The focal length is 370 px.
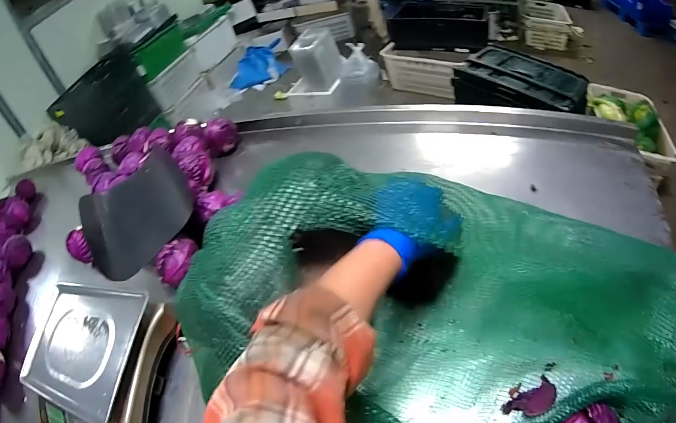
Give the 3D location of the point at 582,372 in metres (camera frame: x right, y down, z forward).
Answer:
(0.339, 0.211, 0.384)

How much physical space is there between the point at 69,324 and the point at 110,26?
2.129 m

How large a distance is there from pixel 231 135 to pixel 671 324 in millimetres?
954

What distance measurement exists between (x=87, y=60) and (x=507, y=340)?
2482mm

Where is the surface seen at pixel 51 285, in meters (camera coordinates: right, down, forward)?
(-0.818, 0.177, 0.789)

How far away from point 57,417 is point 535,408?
79.0 cm

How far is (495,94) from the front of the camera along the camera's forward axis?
1.422 m

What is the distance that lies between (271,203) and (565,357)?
439mm

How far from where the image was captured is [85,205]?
2.217ft

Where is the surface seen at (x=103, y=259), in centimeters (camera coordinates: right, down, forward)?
(-45.3, 7.9, 59.7)

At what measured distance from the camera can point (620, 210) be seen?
0.529 m

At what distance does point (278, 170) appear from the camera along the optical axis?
0.447 metres

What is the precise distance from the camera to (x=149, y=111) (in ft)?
7.020

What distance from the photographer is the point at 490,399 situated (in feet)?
1.320

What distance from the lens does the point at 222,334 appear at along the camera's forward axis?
353 millimetres

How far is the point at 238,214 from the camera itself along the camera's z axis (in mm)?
405

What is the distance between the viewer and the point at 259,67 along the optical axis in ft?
8.564
